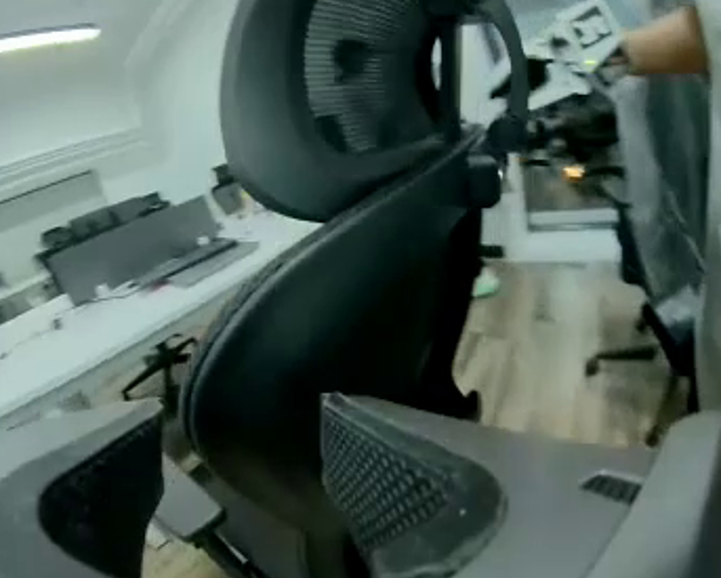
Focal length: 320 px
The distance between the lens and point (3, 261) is 2.3 meters.
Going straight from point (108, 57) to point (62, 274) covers 4.1 meters.
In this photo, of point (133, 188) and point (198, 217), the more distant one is point (133, 188).
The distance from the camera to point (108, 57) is 2.6 meters.
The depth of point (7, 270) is 2.4 meters.
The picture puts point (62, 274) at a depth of 0.9 meters.
